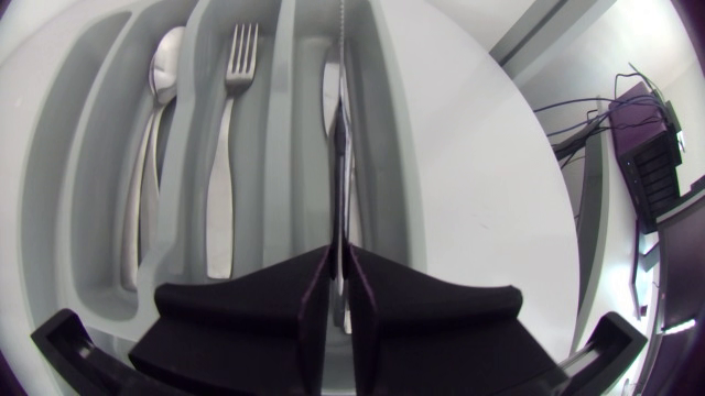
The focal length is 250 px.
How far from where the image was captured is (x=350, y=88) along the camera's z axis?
0.18 metres

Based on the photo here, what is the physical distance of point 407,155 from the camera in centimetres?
12.1

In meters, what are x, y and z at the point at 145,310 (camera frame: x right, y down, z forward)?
(-0.091, 0.058, 0.078)

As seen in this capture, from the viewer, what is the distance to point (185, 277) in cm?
11.5

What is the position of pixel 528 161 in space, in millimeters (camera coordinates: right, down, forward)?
(203, -27, 218)

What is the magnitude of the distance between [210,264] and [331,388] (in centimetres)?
9.8

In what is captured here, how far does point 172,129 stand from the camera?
12.8 centimetres

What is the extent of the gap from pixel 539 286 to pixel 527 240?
5.4 cm

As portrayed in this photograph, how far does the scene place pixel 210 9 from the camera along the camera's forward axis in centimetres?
13.0

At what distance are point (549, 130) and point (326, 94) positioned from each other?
0.73 m

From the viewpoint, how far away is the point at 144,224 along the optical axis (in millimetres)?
125

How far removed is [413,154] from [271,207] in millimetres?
78

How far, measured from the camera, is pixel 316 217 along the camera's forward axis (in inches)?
5.97

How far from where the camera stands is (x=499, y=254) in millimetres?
177

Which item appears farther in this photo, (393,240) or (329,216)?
(329,216)

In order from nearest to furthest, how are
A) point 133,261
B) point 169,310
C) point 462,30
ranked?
point 169,310, point 133,261, point 462,30

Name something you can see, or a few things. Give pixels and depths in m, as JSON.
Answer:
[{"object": "metal spoon", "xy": [155, 132], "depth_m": 0.137}]

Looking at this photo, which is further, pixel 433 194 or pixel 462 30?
pixel 462 30
